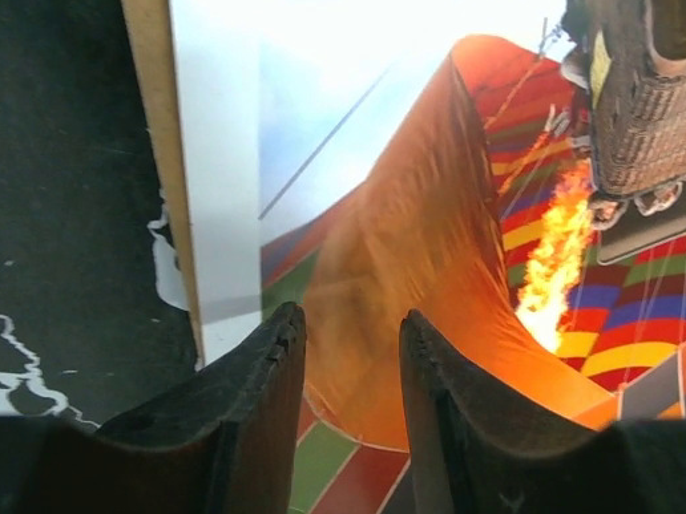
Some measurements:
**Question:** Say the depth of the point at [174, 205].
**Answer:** 13 cm

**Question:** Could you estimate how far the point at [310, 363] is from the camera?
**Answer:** 19 cm

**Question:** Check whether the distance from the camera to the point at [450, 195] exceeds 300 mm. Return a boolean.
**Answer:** False

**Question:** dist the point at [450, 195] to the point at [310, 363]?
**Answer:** 7 cm

